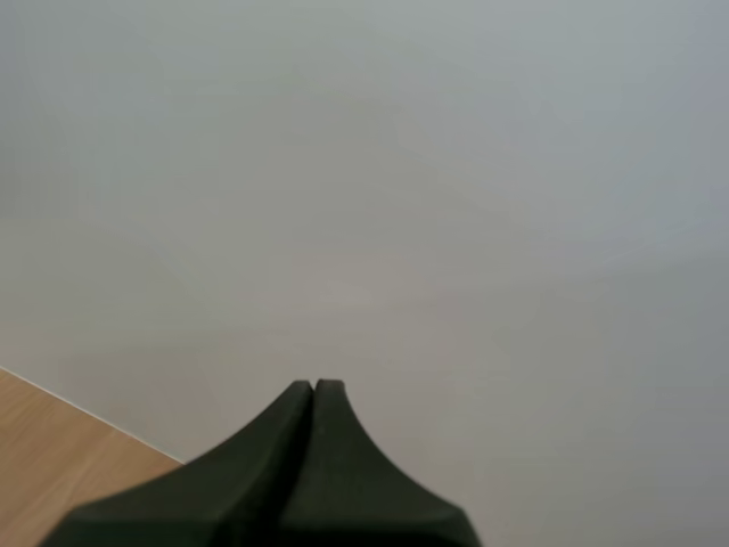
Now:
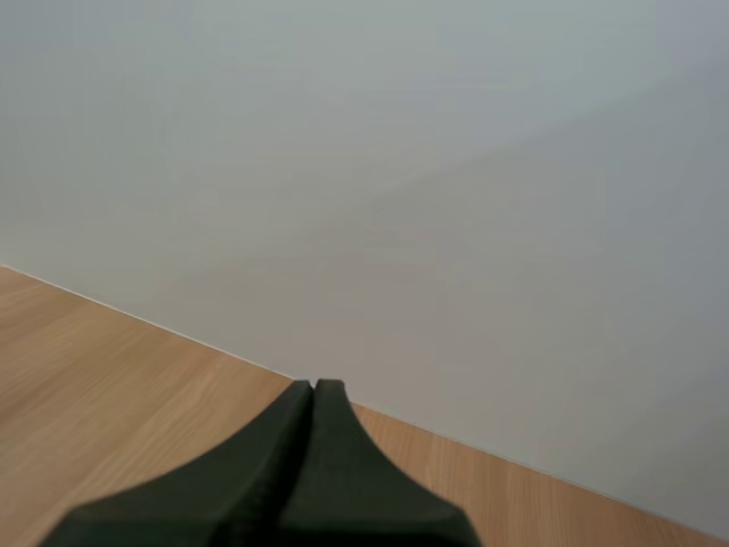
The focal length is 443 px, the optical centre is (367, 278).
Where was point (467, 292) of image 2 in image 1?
hidden
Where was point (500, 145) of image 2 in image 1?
[369, 308]
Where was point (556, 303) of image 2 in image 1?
[434, 463]
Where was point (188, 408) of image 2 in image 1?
[52, 513]
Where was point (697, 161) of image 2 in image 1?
[590, 371]
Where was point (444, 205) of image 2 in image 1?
[313, 353]
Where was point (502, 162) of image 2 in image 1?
[372, 325]
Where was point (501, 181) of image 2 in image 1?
[372, 343]
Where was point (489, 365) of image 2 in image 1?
hidden
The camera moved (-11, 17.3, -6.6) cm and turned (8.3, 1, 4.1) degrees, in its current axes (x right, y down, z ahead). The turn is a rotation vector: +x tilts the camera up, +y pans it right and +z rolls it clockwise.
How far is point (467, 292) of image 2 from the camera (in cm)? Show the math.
Match in image 1: hidden, so can't triangulate
Depth ≈ 41.8 cm
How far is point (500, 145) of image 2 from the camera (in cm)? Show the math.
Match in image 1: (369, 308)
Lens distortion: small
Without the rotation = (369, 308) rotated by (-8.3, -1, -4.1) degrees = (366, 374)
Parallax in y = 374 − 145 = 229 px
Pixels from centre = 374 − 278 = 96 px
Depth = (focal length × move down − pixels from centre × move ahead) / parallax = (443 × 17.3 − 96 × (-6.6)) / 229 = (7663.9 − (-633.6)) / 229 = 8297.5 / 229 = 36.2 cm
